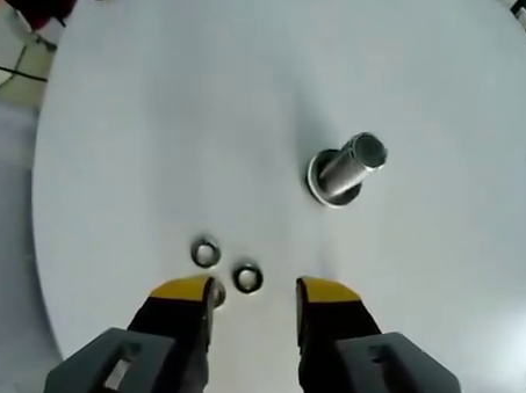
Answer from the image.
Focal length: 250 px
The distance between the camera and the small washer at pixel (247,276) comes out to 14.6cm.
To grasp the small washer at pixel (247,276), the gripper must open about 1.9cm.
